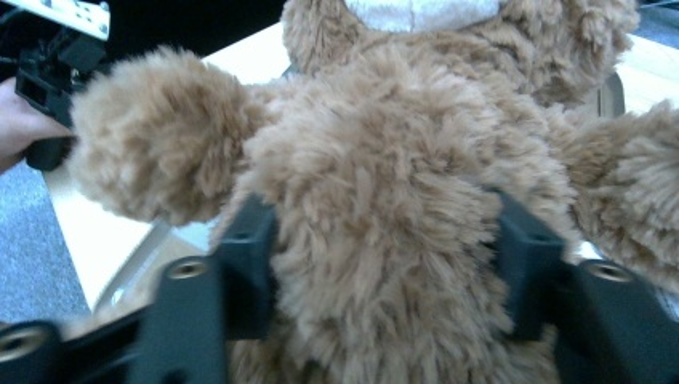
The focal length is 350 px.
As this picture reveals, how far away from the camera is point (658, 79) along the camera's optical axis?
0.35 meters

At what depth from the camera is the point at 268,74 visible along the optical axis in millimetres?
417

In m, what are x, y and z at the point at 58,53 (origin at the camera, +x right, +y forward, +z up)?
(-0.221, 0.272, 0.109)

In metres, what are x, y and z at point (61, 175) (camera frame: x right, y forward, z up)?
(-0.272, 0.339, 0.016)

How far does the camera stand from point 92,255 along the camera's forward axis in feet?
0.92

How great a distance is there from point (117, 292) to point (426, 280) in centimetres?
26.7

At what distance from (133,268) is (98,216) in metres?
0.07

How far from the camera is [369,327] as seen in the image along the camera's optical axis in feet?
0.24

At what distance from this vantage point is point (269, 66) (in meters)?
0.43

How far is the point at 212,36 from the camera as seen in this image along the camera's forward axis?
1.29 meters

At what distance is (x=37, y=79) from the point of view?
271 mm

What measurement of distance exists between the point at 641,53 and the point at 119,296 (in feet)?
1.83

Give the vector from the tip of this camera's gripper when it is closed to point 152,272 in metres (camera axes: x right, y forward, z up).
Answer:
(-0.151, 0.153, -0.056)

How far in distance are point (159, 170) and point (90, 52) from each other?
23.8 centimetres

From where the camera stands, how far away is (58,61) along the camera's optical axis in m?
0.28

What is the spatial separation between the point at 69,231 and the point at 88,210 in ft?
0.07

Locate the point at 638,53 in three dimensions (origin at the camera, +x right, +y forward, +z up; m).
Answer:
(0.328, 0.379, 0.152)

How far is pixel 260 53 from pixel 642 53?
1.440 feet

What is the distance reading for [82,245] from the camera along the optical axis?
0.29m
